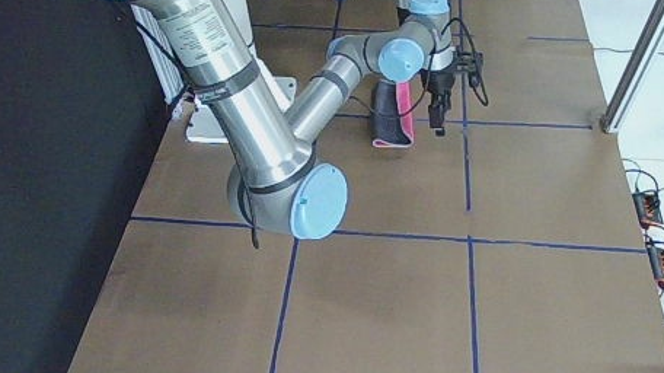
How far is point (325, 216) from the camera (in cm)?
81.6
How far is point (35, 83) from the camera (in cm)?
99.5
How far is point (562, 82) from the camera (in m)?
1.569
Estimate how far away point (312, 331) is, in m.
1.107
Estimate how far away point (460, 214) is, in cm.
128.5
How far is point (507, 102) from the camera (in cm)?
151.6
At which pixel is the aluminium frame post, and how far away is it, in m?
(651, 54), 1.223 m
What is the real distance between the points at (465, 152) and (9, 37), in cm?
99.6
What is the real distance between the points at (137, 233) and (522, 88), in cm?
111.7
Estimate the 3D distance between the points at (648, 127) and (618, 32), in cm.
47.8
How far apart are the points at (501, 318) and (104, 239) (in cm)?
97.6
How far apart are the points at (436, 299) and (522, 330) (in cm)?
18.6
